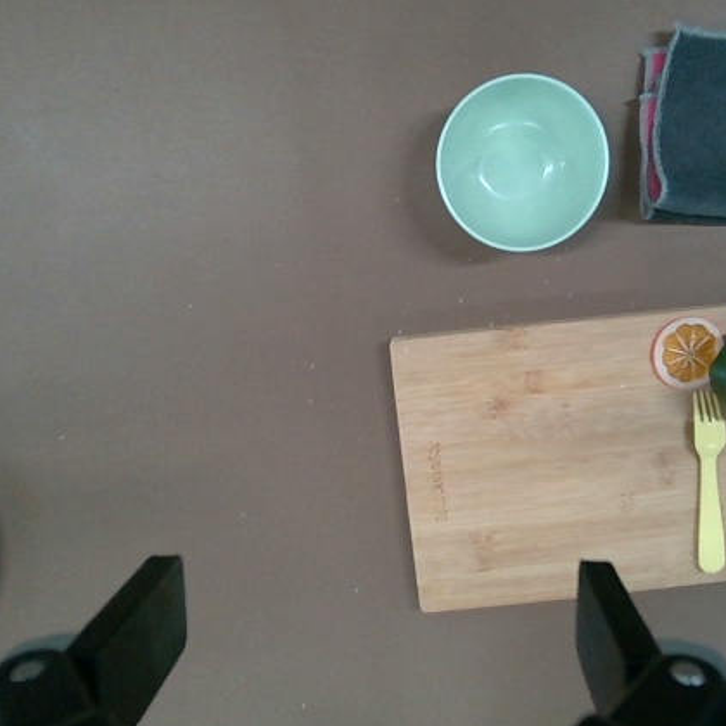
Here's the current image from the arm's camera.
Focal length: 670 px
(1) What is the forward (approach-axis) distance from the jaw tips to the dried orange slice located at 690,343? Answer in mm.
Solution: Close to 358 millimetres.
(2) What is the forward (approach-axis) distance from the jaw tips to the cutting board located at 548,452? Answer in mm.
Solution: Close to 369 millimetres.
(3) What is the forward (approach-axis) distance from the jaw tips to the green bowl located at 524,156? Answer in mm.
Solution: Close to 354 millimetres.
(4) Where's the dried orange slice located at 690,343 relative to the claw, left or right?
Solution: Right, I think.
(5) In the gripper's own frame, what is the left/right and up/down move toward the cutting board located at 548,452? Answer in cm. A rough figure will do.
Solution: The sideways and vertical offset from the gripper's axis to the cutting board located at 548,452 is 11 centimetres right and 8 centimetres down.
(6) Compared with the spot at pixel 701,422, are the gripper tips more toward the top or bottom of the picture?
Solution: The gripper tips are closer to the bottom edge than the spot at pixel 701,422.
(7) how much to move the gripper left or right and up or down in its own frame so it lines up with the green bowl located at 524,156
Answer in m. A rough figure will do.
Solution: To center the green bowl located at 524,156 on the tool axis, the gripper moves 0.08 metres right and 0.15 metres up.
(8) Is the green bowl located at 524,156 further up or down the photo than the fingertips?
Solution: The green bowl located at 524,156 is further up in the photo.
